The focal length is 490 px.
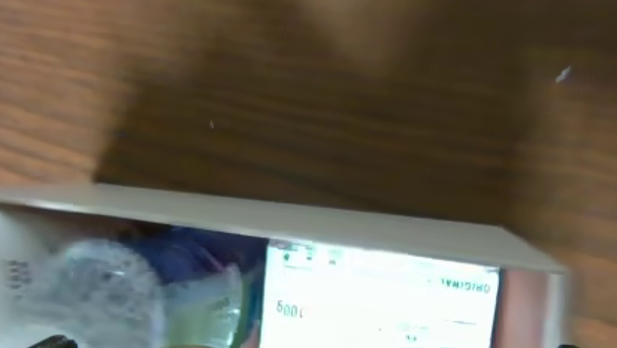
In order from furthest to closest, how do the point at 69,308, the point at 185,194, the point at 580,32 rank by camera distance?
the point at 185,194, the point at 580,32, the point at 69,308

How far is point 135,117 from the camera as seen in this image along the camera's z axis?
9.08 inches

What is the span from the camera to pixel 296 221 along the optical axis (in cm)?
16.7

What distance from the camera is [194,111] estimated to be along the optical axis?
0.22 meters

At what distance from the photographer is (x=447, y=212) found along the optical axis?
20.1 centimetres

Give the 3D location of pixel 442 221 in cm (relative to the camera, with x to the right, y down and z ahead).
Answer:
(5.5, 2.0, 19.7)

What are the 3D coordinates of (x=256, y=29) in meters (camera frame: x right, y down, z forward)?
(-0.023, -0.064, 0.218)

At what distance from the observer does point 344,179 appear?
0.21 meters

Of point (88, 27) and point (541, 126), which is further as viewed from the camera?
point (88, 27)

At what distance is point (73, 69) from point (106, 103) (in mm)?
25

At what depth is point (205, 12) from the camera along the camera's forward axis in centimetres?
22.3

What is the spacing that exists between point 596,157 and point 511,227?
0.04 meters

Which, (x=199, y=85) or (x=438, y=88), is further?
(x=199, y=85)

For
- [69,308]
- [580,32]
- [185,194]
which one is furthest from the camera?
[185,194]

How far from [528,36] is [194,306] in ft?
0.53

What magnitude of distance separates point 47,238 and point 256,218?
64mm

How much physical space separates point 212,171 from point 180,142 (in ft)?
0.07

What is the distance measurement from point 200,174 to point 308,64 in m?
0.07

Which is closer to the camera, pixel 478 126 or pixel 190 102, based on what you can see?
pixel 478 126

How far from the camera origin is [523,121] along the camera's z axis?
0.20m

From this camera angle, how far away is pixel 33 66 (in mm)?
243

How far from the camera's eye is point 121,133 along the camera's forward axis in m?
0.23

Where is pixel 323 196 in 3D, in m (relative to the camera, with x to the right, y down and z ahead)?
(0.007, 0.010, 0.212)
